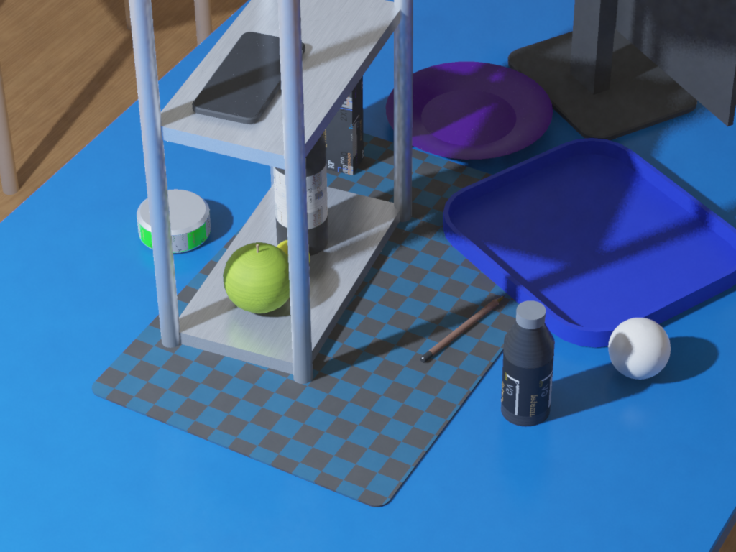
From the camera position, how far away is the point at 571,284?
93.85 inches

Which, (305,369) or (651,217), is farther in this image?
(651,217)

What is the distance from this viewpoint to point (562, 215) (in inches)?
97.63

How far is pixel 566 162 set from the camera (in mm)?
2560

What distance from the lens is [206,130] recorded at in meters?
2.118

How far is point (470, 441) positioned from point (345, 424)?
0.134 metres

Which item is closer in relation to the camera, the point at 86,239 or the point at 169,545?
the point at 169,545

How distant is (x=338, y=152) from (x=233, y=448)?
48.6 cm

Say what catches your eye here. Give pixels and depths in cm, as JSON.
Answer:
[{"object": "tray", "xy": [592, 238], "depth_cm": 244.7}, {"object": "bottle", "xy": [527, 367], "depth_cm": 216.2}]

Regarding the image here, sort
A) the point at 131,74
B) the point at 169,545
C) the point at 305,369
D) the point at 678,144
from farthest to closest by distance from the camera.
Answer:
1. the point at 131,74
2. the point at 678,144
3. the point at 305,369
4. the point at 169,545

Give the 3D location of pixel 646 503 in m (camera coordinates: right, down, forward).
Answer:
(0.284, 0.232, 2.131)

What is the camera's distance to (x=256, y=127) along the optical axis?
2.121m

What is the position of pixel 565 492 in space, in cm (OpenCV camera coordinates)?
(20.3, 22.3, 214.4)

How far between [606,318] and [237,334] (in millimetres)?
414

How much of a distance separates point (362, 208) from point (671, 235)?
14.36 inches

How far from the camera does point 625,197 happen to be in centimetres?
250.6

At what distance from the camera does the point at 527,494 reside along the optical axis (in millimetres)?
2142

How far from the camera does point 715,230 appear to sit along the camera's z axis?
2.452m
